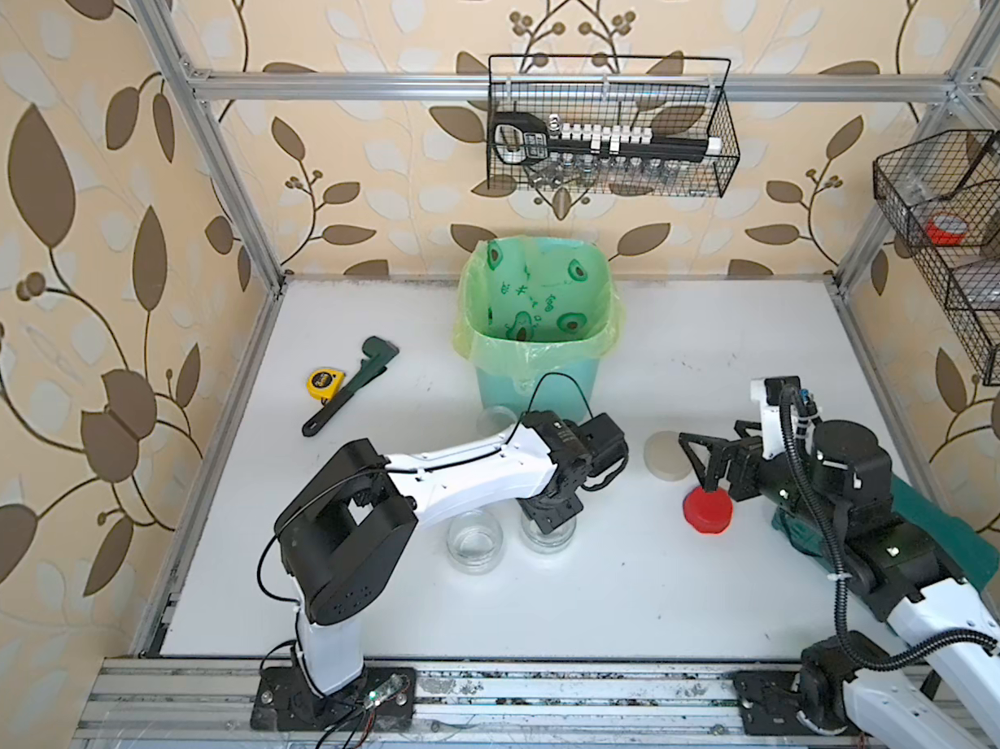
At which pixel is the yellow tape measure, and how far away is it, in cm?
(322, 383), 103.7 cm
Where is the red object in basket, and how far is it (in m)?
(940, 237), 0.822 m
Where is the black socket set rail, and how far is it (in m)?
(528, 137), 0.841 m
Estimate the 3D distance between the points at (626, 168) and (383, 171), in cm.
44.3
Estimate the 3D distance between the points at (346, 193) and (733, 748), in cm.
103.4
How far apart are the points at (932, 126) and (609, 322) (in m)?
0.646
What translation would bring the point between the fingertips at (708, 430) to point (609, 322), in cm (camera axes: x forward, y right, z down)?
4.7, -12.1, -14.0
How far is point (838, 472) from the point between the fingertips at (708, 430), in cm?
21.1
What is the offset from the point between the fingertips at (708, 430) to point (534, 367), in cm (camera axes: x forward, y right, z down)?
3.4, -22.3, -7.9
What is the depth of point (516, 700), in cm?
76.3
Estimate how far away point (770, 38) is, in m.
0.887
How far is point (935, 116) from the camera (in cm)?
95.2
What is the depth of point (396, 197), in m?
1.111
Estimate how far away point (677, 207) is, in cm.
112.8
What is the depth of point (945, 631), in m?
0.494
